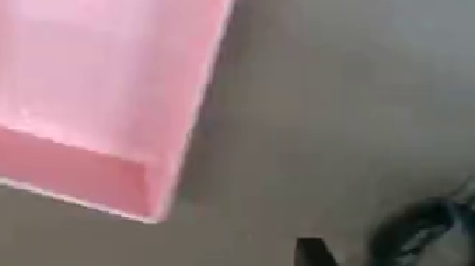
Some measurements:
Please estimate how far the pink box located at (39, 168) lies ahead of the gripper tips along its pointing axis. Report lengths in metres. About 0.328 metres.
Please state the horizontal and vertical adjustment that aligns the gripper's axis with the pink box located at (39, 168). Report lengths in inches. Left 4.5 inches, then down 3.2 inches.
